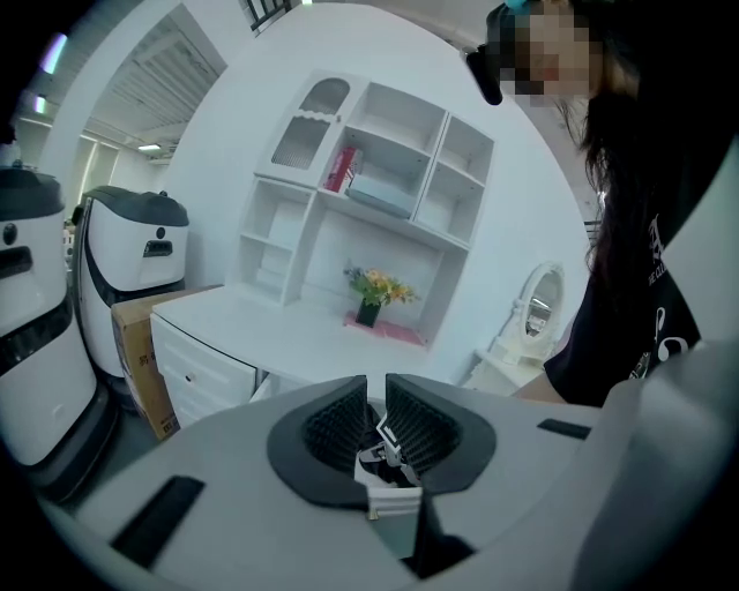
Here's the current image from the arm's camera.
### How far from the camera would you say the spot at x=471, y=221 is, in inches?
Approximately 28.8 in.

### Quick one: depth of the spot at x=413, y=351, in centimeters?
Approximately 74.6 cm.

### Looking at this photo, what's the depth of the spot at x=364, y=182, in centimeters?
Approximately 55.8 cm.

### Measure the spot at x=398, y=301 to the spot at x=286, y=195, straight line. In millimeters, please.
Approximately 815 mm.

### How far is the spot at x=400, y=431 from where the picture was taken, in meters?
Approximately 0.092 m.

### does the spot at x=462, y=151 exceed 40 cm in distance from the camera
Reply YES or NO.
YES.

